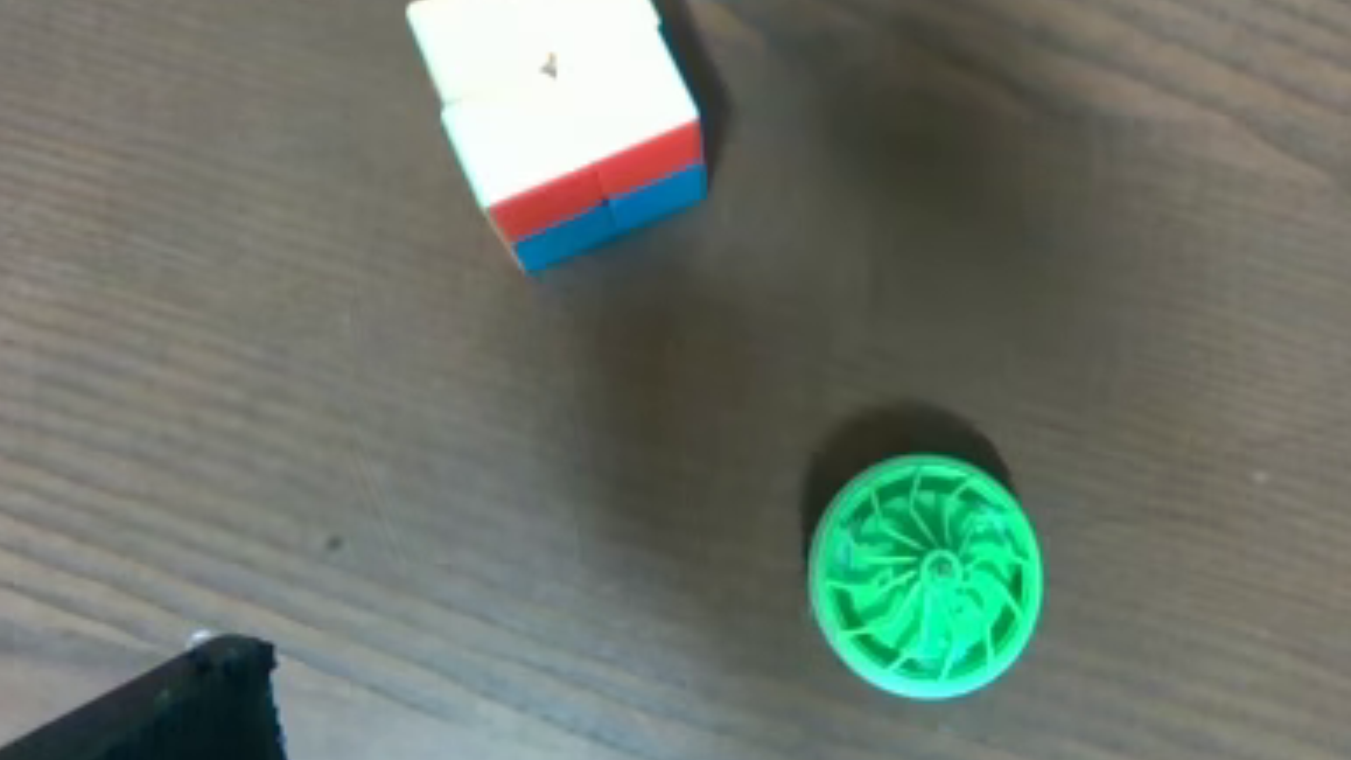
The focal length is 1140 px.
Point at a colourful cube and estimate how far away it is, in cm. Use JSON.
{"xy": [568, 110], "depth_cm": 23.7}
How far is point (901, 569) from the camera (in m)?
0.243
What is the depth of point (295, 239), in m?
0.277
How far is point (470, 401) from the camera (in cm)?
27.1
